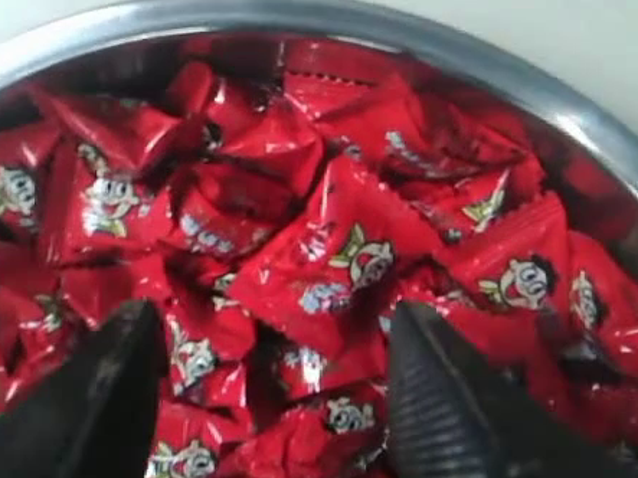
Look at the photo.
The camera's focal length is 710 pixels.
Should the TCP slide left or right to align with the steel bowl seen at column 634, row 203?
Right
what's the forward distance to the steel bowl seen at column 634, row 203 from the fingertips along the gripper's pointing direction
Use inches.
0.7 inches
